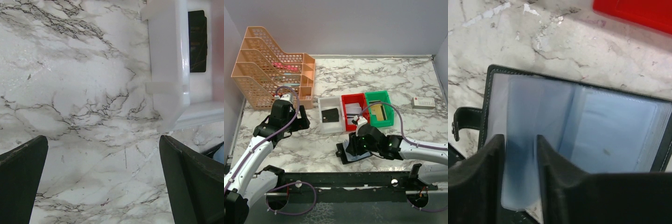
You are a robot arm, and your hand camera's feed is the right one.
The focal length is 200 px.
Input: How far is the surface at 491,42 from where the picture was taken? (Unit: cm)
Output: 19.7 cm
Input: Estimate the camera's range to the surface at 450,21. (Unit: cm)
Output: 20.5 cm
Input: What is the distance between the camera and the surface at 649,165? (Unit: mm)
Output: 170 mm
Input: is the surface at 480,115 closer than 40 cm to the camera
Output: Yep
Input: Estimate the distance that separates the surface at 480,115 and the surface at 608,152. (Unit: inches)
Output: 5.2 in
